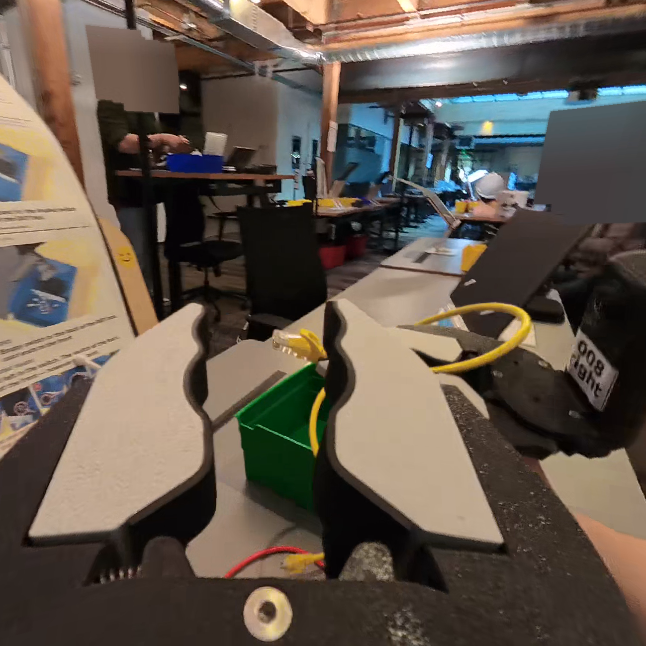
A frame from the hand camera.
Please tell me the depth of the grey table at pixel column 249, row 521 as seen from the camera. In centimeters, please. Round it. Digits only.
47
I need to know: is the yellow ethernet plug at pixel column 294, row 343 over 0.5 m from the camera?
No
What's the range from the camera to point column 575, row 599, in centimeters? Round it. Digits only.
6
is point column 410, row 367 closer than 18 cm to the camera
Yes
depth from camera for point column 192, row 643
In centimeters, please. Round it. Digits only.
4
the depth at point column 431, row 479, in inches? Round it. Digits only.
3
